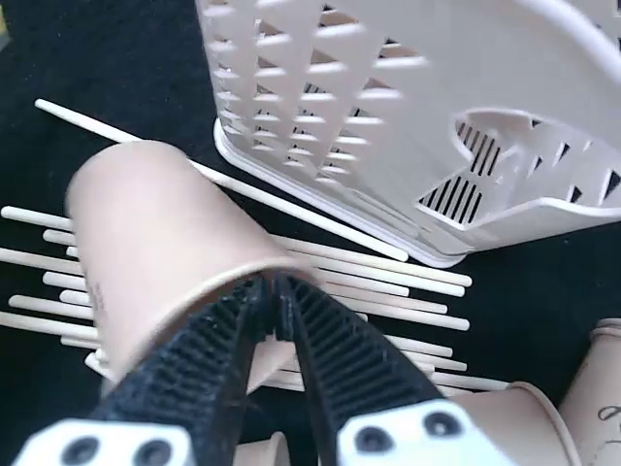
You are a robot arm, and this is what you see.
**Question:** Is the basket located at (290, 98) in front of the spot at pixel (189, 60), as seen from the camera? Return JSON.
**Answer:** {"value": true}

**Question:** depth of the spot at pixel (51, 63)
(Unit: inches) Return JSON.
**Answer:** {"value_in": 8.6}

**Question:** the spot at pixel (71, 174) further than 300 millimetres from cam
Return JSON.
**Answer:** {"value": false}

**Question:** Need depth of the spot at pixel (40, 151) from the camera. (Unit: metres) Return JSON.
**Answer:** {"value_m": 0.211}

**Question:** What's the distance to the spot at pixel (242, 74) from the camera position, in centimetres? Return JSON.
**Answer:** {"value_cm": 14.3}

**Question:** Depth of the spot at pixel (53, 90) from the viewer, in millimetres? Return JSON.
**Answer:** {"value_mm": 217}

